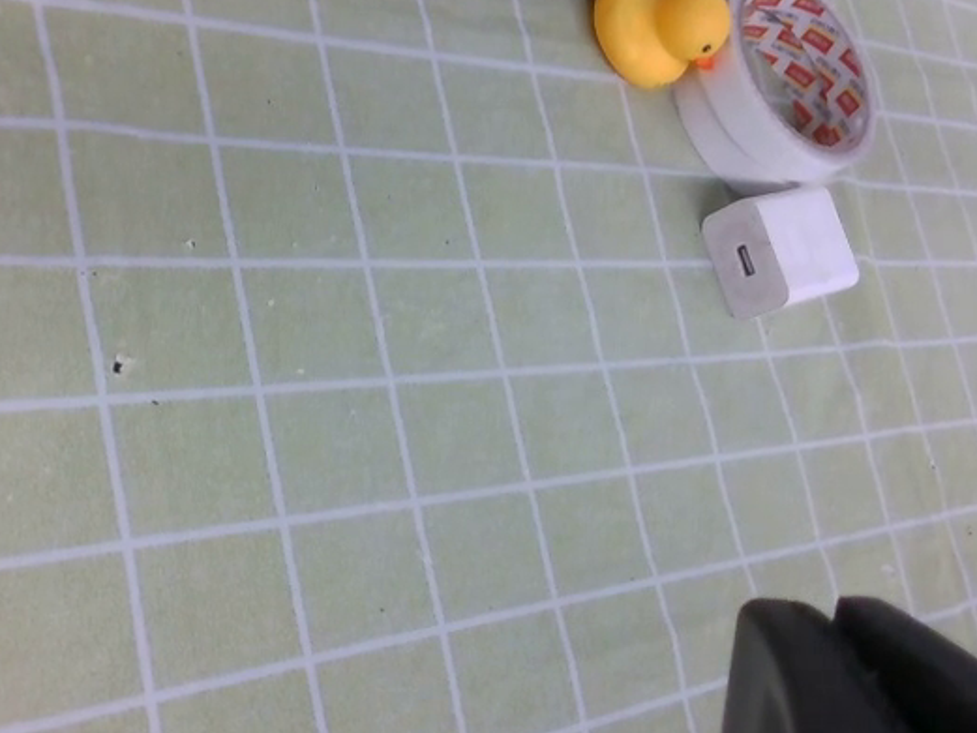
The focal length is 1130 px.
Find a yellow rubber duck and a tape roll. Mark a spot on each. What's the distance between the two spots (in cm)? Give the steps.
Yellow rubber duck: pixel (657, 29), depth ≈ 45.1 cm
Tape roll: pixel (769, 107), depth ≈ 45.7 cm
Gap across the image ≈ 5.5 cm
Depth gap = 45.7 - 45.1 = 0.6 cm
Distance = √(gap across the image² + depth gap²) = √(5.5² + 0.6²) = 5.5 cm
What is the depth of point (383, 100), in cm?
39.5
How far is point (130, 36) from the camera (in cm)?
34.7
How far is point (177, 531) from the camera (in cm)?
30.9
